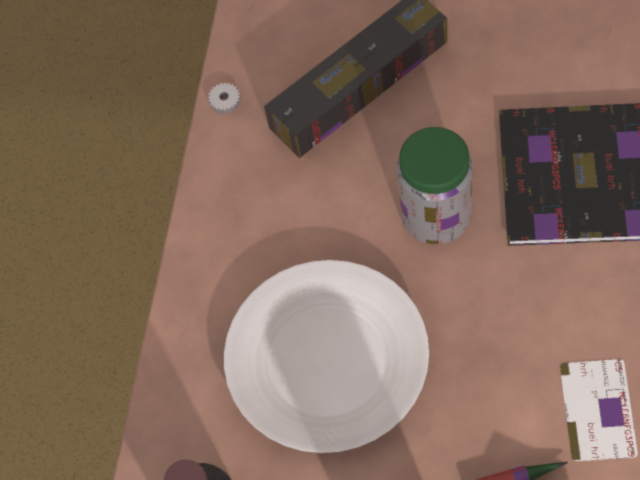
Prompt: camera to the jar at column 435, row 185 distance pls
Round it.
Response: 115 cm

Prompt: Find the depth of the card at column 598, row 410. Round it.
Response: 116 cm

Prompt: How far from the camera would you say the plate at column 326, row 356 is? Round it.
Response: 120 cm

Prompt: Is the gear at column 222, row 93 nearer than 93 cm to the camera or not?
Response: No

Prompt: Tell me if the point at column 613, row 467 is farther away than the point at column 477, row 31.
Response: No

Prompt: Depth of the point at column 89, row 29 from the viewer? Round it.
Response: 230 cm

